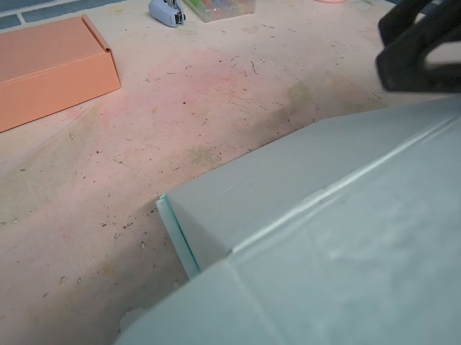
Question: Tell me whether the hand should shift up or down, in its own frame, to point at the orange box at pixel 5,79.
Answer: up

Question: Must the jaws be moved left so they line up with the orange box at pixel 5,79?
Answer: yes

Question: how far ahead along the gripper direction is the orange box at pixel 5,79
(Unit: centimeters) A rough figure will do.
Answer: 17 cm

